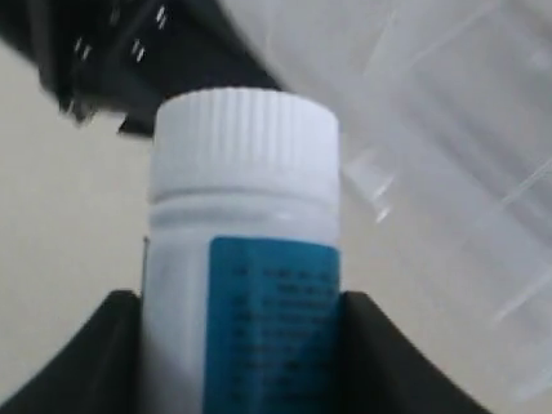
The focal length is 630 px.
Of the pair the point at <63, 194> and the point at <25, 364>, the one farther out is the point at <63, 194>.
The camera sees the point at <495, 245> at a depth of 39.3 centimeters.
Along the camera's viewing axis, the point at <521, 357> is 37.3 centimeters out.
